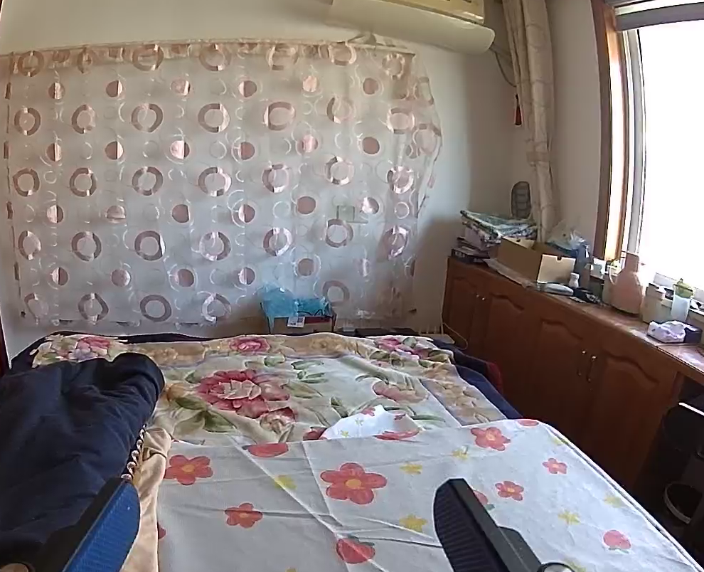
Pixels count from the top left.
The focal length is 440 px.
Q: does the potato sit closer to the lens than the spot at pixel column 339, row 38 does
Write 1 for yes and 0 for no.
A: I can't spot any potato.
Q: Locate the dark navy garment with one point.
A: column 40, row 454
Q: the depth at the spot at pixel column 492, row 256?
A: 2.18 m
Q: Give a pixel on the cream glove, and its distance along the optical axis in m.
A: I don't see the cream glove anywhere in the frame.
